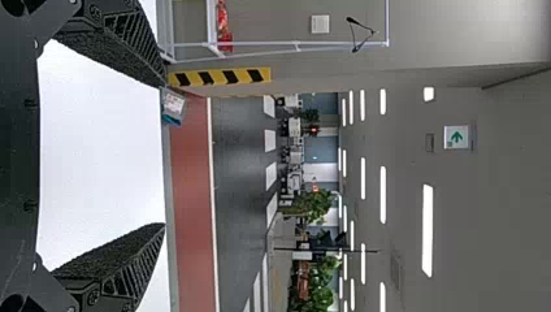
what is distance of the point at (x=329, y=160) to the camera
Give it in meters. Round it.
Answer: about 12.54 m
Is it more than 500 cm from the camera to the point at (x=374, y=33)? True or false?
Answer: false
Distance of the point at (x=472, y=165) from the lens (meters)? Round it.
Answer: about 2.81 m
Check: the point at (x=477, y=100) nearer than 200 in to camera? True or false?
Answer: true
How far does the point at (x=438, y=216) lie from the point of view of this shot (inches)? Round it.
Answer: about 141 in
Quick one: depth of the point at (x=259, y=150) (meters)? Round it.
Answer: about 6.05 m
